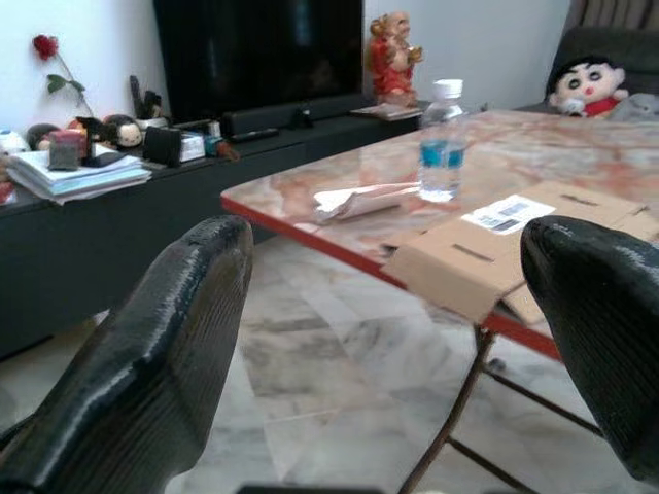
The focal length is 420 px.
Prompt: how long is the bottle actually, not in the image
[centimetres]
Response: ~13.9 centimetres

